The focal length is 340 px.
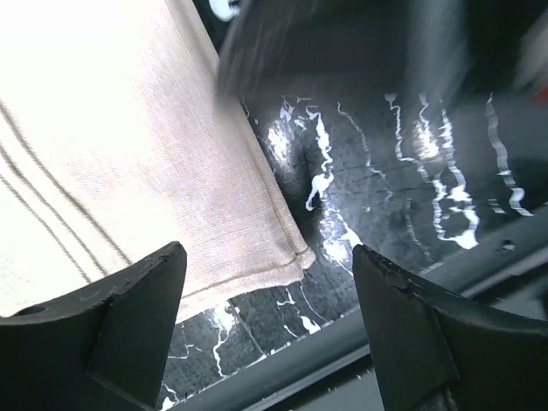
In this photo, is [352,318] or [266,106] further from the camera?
[352,318]

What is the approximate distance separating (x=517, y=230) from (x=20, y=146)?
27.5cm

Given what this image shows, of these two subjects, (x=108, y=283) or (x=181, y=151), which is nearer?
(x=108, y=283)

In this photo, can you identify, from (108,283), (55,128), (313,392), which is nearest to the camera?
(108,283)

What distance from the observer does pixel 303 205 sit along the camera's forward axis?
0.18 metres

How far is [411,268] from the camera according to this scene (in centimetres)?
19.9

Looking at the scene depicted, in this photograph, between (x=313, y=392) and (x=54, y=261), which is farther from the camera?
(x=313, y=392)

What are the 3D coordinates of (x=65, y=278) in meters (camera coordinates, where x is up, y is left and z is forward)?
(-0.039, 0.112, 0.182)

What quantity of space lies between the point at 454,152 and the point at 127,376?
0.18 meters

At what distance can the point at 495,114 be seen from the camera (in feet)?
0.60

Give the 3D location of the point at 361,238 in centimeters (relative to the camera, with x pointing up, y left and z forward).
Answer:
(-1.9, -4.9, 19.2)

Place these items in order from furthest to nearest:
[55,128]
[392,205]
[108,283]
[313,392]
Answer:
[313,392] → [392,205] → [55,128] → [108,283]

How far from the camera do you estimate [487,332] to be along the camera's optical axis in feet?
0.20

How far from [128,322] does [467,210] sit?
0.18 meters

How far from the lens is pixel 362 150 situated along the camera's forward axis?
18.0cm

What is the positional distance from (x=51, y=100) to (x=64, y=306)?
0.12 m

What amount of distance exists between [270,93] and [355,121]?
4.6 centimetres

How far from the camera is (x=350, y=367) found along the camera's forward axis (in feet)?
0.70

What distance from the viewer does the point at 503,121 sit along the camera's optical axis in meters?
0.18

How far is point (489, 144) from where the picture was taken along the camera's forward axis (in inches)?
7.31

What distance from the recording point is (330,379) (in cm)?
21.4

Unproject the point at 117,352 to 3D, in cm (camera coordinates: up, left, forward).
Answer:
(-3.7, 3.9, 8.3)

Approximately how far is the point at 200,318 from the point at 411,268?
126 mm
